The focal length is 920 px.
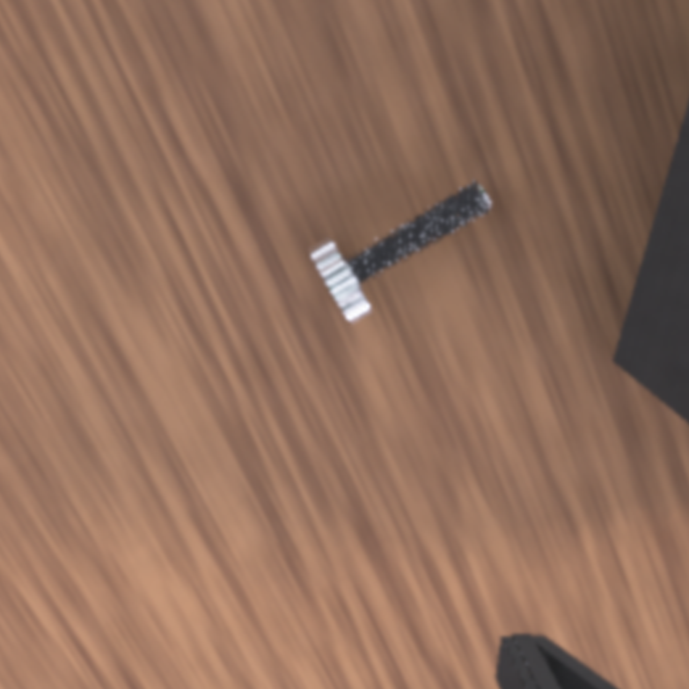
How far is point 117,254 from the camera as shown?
0.156 m

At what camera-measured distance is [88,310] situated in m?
0.158

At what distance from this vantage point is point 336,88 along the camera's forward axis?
15.2 cm

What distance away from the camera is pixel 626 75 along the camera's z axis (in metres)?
0.158

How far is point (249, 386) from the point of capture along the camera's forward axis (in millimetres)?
166

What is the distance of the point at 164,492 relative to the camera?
0.170 meters

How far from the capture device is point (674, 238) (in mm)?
158

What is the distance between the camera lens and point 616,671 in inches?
7.69
